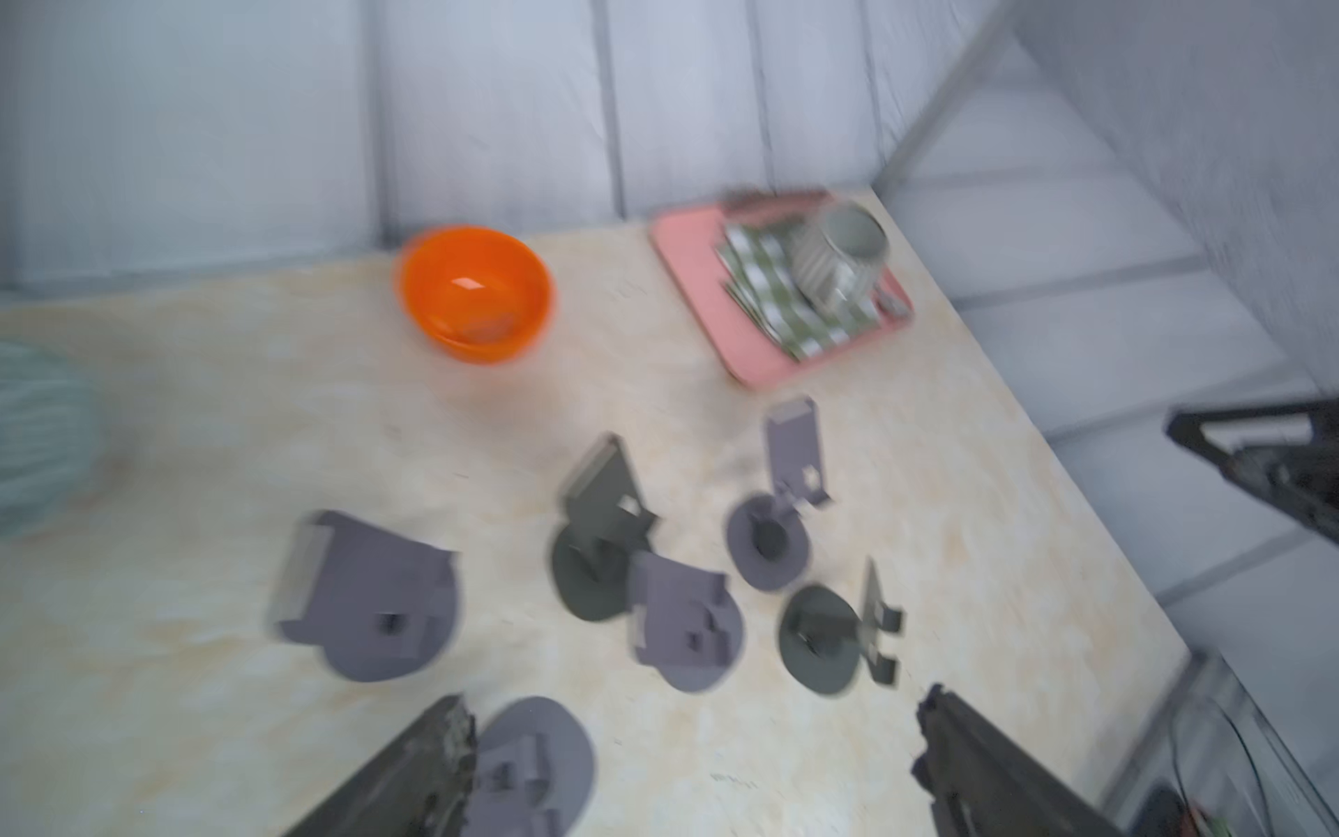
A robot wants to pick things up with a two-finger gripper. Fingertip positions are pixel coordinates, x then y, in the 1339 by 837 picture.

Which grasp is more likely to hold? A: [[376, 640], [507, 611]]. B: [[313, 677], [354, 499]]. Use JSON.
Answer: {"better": "B", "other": "finger_hits_object"}

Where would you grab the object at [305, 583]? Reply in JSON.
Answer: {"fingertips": [[310, 665], [379, 513]]}

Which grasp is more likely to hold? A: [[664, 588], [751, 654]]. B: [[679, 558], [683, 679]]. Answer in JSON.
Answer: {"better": "B", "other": "finger_hits_object"}

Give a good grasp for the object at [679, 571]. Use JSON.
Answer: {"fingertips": [[683, 552], [683, 687]]}

